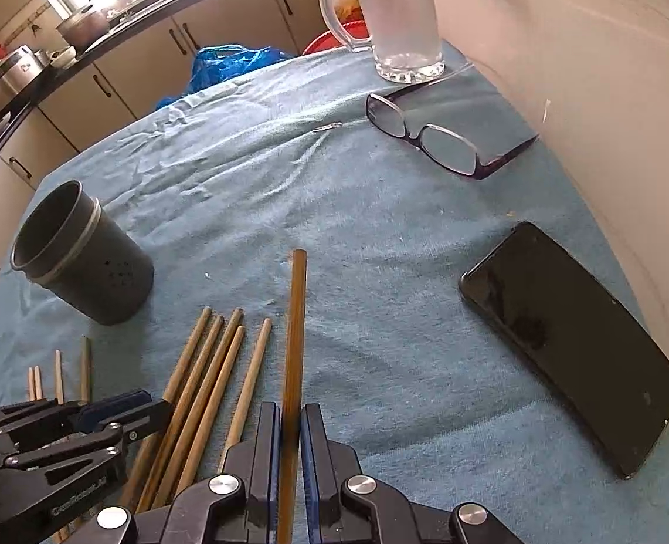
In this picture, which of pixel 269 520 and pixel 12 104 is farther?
pixel 12 104

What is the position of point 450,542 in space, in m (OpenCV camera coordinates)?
(0.028, 0.057, 0.060)

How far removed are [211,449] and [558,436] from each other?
0.664 ft

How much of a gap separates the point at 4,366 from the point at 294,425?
0.387m

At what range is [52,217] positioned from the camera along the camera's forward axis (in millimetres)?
222

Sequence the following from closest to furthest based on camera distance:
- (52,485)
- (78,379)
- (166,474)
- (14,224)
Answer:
1. (52,485)
2. (166,474)
3. (78,379)
4. (14,224)

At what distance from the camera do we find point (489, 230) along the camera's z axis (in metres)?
0.232

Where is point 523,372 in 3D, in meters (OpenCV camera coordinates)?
(0.109, 0.052, 0.178)

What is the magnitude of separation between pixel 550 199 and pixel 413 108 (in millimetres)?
157

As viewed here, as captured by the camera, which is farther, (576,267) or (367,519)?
(576,267)

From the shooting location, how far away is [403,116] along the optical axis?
0.282 metres

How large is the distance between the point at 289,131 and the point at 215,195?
98 mm

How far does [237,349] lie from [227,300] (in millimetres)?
41

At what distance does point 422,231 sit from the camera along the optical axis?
0.243 metres

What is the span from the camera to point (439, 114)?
1.017 ft

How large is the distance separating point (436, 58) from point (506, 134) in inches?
5.23

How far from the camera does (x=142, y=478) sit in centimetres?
17.9

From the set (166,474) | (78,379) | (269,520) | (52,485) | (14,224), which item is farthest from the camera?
(14,224)

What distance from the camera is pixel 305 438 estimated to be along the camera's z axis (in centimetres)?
9.7

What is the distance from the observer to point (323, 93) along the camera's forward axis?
37.3cm

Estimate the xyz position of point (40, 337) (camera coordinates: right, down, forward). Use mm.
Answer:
(-298, 58, 273)

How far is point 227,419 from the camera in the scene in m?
0.197

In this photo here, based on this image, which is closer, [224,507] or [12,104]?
[224,507]
